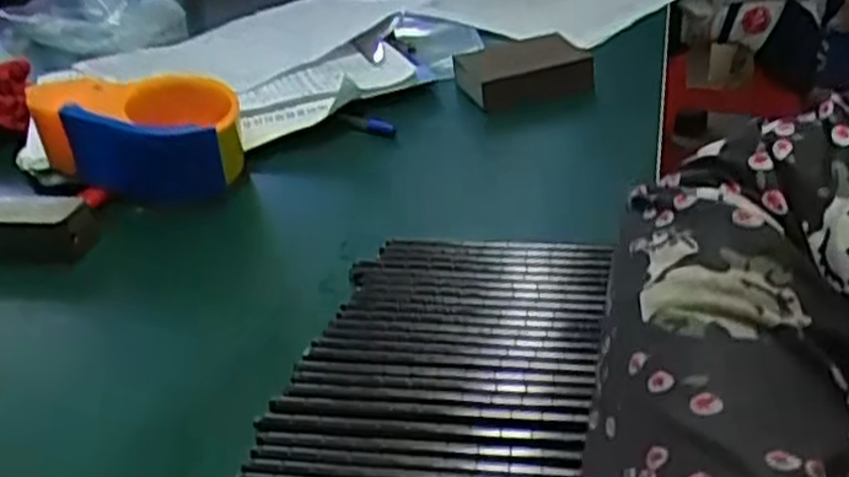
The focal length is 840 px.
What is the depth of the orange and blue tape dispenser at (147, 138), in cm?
56.5
